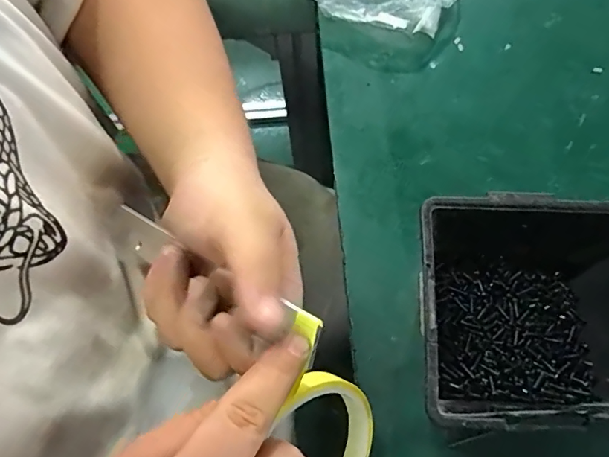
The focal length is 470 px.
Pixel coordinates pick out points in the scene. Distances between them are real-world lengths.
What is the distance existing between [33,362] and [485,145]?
30.5 centimetres

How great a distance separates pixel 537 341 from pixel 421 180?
5.10 inches

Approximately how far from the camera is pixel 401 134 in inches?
13.62

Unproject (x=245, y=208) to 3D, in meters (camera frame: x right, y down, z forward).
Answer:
(-0.026, -0.009, 0.215)

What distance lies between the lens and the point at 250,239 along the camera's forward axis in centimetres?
20.2

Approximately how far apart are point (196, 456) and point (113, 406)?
10.5 centimetres

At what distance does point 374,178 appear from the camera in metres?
0.335

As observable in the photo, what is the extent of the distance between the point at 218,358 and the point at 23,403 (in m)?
0.084

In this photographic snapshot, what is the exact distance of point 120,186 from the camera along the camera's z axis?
11.71 inches

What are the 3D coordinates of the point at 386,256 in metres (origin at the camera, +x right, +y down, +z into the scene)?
(0.056, 0.019, 0.316)

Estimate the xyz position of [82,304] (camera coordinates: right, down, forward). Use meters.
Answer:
(-0.113, 0.039, 0.248)

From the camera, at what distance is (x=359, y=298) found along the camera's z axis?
30.6cm

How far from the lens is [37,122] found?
9.14 inches

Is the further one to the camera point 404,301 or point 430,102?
point 430,102

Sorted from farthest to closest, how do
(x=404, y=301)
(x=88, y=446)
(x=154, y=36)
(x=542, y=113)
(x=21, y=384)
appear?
(x=542, y=113)
(x=404, y=301)
(x=154, y=36)
(x=88, y=446)
(x=21, y=384)

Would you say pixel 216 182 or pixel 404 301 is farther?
pixel 404 301

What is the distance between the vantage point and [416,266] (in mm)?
311

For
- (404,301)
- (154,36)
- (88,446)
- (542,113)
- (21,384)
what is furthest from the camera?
(542,113)

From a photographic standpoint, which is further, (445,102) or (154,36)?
(445,102)

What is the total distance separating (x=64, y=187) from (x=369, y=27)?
0.262 metres

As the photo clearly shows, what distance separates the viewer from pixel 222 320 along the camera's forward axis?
0.700 feet

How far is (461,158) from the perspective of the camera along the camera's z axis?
338 mm

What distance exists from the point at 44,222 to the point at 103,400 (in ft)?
0.304
